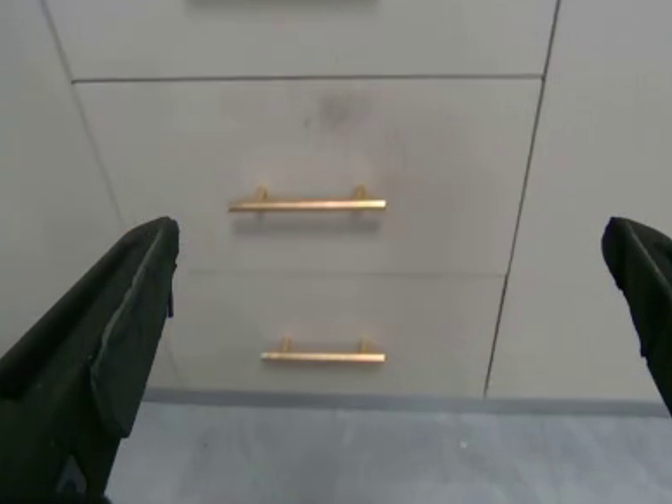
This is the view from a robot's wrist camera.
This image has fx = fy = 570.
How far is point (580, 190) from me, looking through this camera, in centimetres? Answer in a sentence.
Point (580, 190) sits about 53.9 cm away.
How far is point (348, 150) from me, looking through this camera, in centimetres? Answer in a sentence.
Point (348, 150) sits about 52.4 cm away.
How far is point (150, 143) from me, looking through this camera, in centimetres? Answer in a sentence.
Point (150, 143) sits about 53.0 cm away.
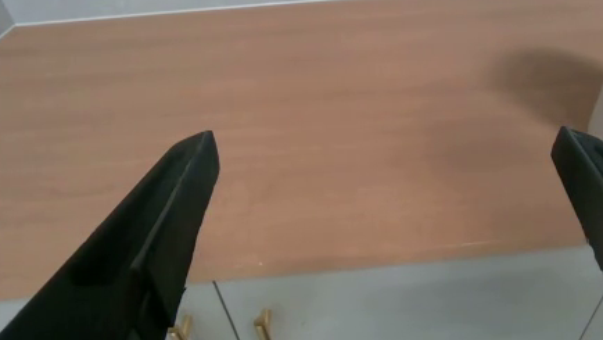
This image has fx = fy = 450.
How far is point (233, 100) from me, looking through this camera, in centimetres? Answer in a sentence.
Point (233, 100) sits about 58.6 cm away.
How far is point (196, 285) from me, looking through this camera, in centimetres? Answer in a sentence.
Point (196, 285) sits about 38.9 cm away.
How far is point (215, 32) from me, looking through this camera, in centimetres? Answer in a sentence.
Point (215, 32) sits about 75.2 cm away.
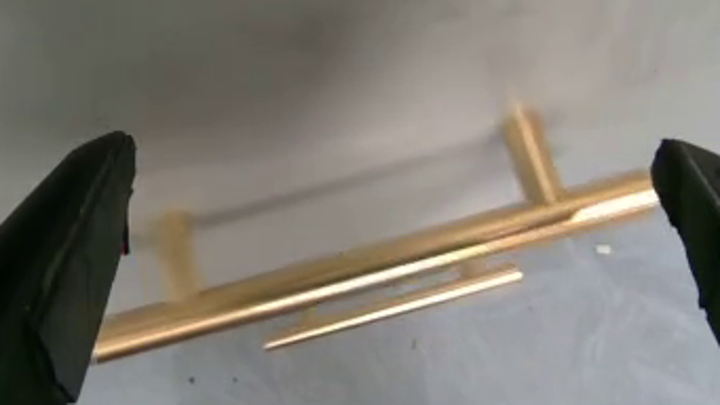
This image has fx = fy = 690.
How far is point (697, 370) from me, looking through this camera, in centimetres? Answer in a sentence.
Point (697, 370) sits about 58.3 cm away.
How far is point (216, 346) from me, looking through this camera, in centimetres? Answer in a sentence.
Point (216, 346) sits about 61.3 cm away.
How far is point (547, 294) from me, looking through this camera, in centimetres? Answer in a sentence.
Point (547, 294) sits about 59.6 cm away.
